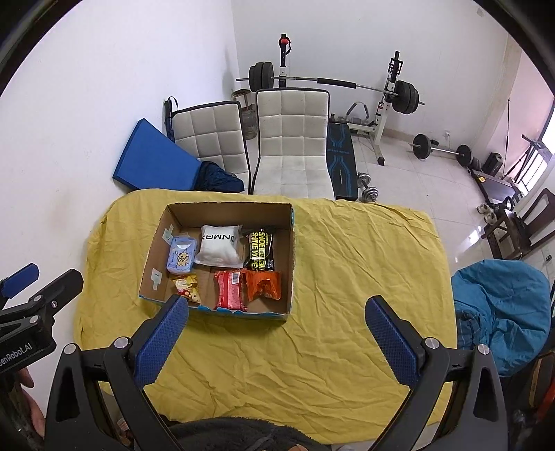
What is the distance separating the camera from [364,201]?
154.4 cm

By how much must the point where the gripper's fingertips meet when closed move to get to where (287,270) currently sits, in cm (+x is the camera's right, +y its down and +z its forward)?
(3.0, 4.9, 39.0)

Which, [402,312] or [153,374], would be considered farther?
[402,312]

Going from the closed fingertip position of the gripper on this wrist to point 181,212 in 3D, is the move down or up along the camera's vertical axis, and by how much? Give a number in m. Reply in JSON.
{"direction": "up", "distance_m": 0.099}

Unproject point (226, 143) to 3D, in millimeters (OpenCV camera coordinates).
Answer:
(-252, -484, 1022)

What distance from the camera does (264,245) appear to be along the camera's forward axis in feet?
1.744

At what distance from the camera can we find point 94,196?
0.557 meters

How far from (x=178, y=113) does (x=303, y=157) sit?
0.758 m

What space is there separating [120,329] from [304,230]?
0.588 meters

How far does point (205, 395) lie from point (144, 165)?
84.9cm

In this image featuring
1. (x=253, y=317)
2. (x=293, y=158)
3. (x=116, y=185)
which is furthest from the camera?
(x=293, y=158)

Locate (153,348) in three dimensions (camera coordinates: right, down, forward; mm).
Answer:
(-52, 48, 72)

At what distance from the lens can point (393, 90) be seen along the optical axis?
54.19 inches

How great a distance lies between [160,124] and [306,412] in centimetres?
125.7

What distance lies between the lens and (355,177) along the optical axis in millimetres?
1533

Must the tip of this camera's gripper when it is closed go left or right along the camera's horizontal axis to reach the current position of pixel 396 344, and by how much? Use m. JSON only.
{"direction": "right", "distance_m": 0.052}

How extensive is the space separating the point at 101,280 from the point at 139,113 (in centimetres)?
70.6

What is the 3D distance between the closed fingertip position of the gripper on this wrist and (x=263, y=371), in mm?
380

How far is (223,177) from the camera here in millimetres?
1069

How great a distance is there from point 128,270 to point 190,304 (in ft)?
0.808

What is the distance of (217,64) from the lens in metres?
1.252

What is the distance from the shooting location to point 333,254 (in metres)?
0.548

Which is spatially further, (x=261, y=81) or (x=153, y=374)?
(x=261, y=81)

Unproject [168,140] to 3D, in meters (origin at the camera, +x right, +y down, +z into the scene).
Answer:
(-0.495, -0.441, 0.830)

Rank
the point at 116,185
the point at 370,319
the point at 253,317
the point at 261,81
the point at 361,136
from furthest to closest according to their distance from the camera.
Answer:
the point at 361,136 > the point at 261,81 > the point at 116,185 > the point at 253,317 > the point at 370,319

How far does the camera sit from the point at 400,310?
451mm

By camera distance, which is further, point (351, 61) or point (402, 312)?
point (351, 61)
